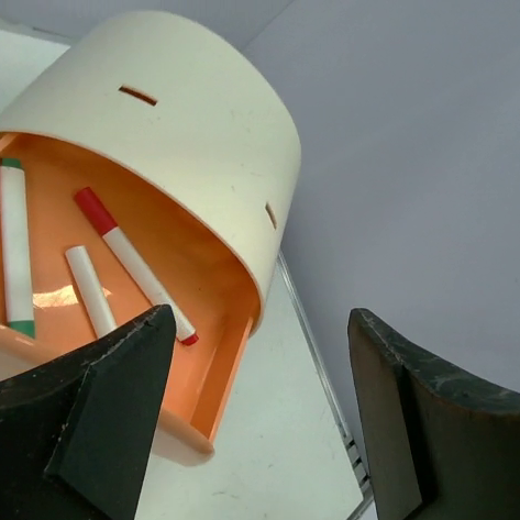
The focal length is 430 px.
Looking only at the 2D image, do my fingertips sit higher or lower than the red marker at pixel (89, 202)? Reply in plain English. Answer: In the 2D image, the fingertips appear lower than the red marker at pixel (89, 202).
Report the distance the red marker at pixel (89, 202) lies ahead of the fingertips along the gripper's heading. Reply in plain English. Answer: About 12.0 centimeters.
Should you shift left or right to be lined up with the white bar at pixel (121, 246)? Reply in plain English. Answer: For the white bar at pixel (121, 246), it's left.
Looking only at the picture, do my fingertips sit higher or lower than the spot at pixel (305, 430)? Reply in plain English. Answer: The fingertips are higher in the picture.
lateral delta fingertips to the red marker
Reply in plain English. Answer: Best guess: 11.2 centimeters left.
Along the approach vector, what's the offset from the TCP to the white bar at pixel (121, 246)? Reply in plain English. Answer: 10.3 centimeters along the approach axis.
